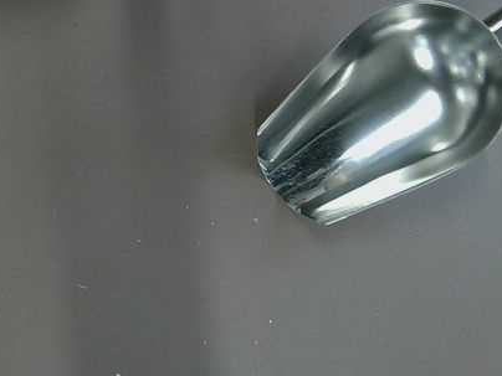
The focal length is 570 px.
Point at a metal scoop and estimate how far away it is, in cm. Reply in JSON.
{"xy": [404, 102], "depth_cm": 33.2}
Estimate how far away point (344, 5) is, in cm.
35.9
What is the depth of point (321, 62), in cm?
32.7
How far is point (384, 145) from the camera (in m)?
0.33
